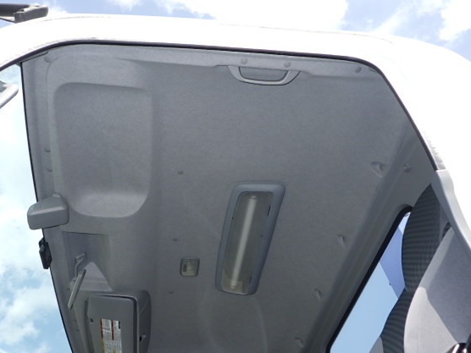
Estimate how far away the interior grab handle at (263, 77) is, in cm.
102.0
